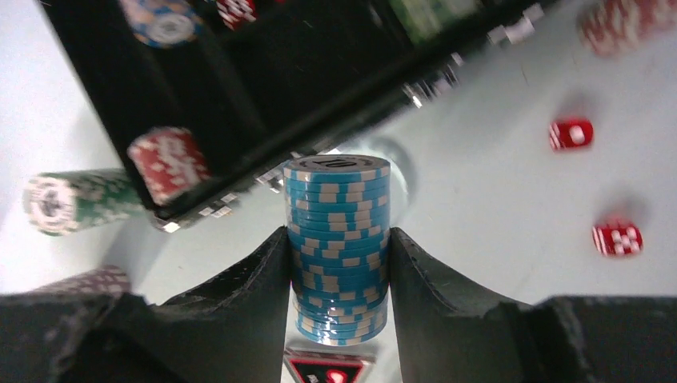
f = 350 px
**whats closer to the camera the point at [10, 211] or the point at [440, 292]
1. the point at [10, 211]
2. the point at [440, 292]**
2

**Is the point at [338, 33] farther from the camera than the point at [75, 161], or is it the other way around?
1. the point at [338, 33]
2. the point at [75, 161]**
2

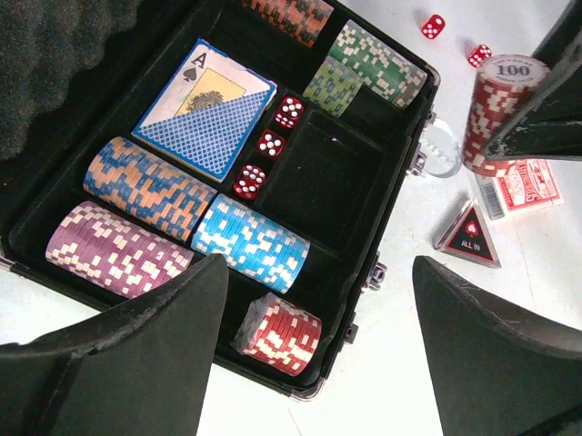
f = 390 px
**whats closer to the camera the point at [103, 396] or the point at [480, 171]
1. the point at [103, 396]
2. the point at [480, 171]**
1

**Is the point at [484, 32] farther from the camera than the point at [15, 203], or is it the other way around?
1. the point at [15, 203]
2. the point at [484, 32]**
2

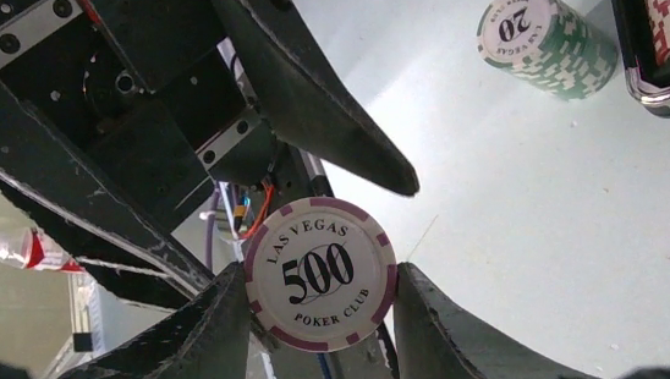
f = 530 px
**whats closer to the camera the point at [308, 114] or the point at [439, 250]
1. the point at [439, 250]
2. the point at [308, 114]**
2

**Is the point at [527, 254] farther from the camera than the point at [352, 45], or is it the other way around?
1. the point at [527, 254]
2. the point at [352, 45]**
2

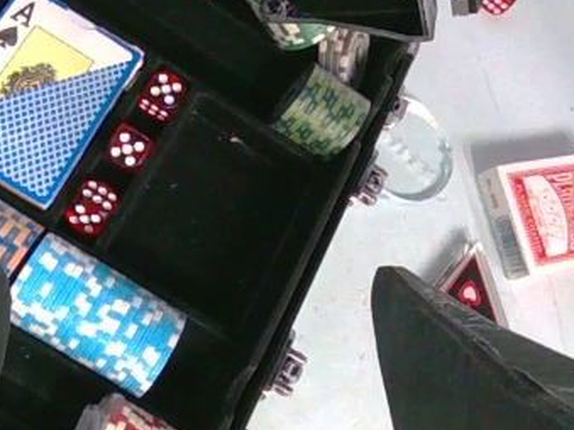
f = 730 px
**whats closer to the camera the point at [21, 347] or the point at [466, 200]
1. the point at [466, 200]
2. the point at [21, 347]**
2

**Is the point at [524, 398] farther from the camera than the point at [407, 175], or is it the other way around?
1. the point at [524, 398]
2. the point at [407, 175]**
2

